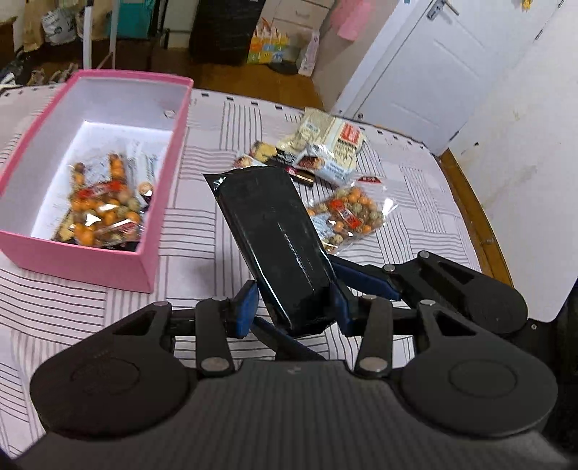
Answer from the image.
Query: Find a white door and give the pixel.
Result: <415, 72>
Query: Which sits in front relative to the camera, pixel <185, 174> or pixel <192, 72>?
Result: pixel <185, 174>
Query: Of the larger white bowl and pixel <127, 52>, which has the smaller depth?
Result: not in view
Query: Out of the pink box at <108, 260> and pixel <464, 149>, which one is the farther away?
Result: pixel <464, 149>
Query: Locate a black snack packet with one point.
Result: <271, 239>
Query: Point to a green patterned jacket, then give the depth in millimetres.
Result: no green patterned jacket visible
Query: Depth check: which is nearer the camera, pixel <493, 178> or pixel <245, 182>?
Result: pixel <245, 182>
